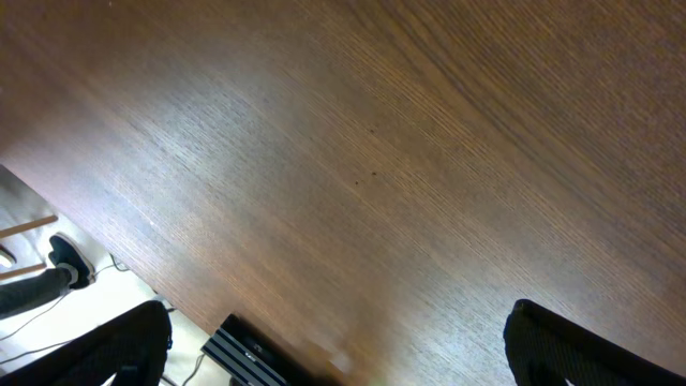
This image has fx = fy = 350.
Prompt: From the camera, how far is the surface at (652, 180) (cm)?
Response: Estimated at 21.6 centimeters.

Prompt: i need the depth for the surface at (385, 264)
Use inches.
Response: Around 11.8 inches.

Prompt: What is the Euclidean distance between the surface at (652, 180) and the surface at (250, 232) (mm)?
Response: approx 310 millimeters

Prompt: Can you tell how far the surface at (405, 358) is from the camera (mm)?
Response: That's 335 millimeters.

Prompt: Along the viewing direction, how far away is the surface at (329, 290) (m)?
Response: That's 0.330 meters.

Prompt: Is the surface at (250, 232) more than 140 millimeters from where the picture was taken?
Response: yes

